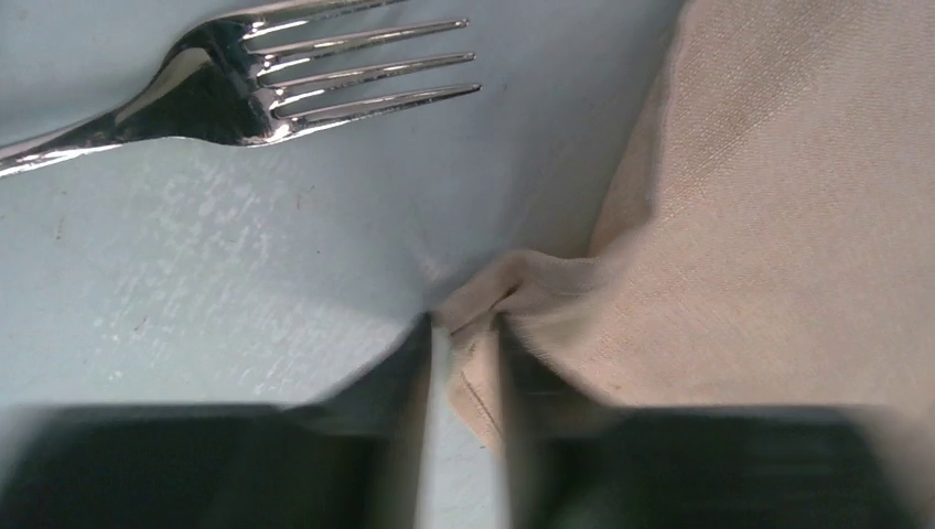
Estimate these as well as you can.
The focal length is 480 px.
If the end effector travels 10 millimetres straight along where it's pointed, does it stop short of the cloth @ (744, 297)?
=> yes
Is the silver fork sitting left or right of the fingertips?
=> left
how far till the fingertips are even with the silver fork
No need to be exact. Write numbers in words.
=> ten millimetres
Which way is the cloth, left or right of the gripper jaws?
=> right
